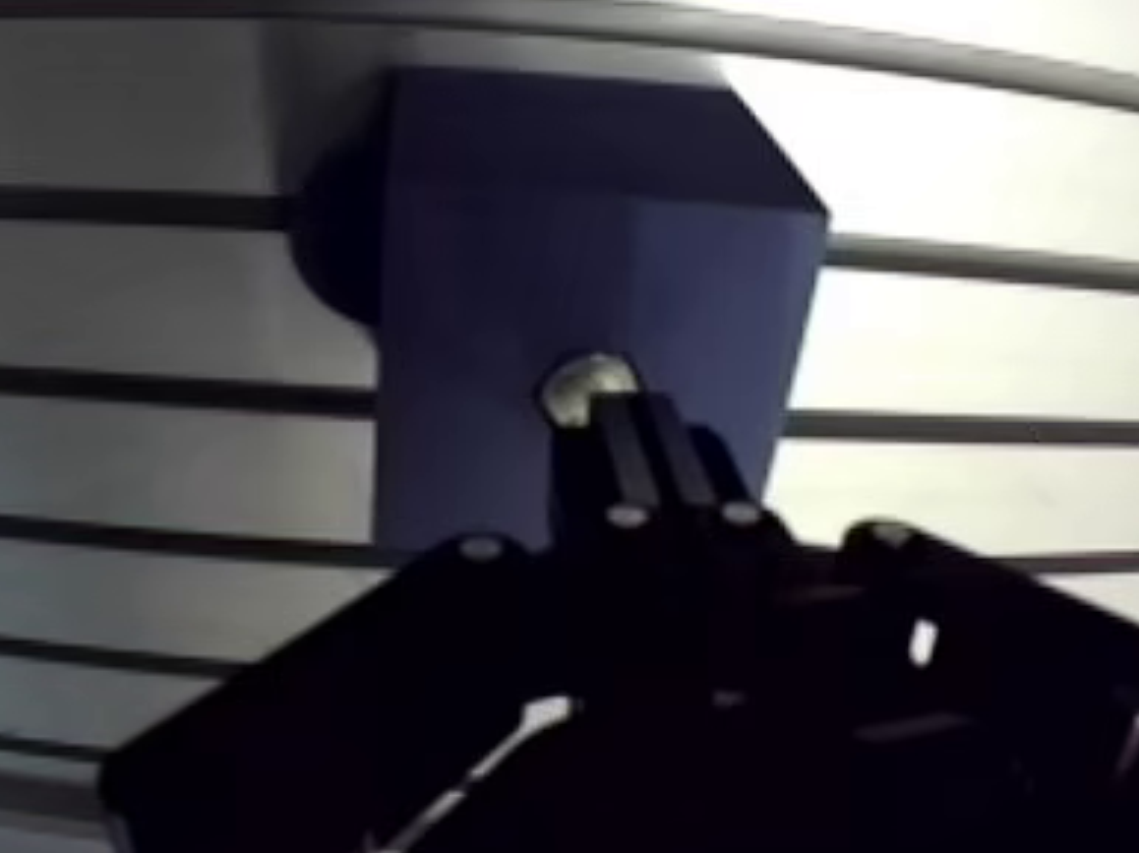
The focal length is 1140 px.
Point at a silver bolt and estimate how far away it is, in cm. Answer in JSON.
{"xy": [585, 367], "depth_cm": 19.0}
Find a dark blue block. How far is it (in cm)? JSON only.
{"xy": [606, 222], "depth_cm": 18.0}
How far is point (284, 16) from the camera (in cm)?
23.7
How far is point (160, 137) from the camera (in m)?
0.247
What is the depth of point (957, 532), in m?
0.302
